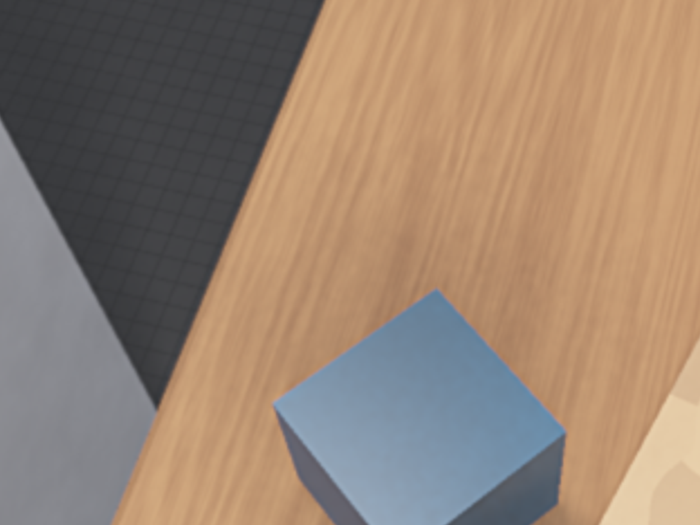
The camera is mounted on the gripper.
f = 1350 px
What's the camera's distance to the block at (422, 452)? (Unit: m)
It's 0.201 metres away.
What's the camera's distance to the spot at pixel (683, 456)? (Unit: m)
It's 0.228 metres away.
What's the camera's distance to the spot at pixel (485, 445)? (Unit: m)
It's 0.201 metres away.
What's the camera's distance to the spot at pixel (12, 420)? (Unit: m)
It's 0.784 metres away.
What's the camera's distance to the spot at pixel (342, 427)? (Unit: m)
It's 0.205 metres away.
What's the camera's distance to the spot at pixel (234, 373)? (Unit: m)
It's 0.247 metres away.
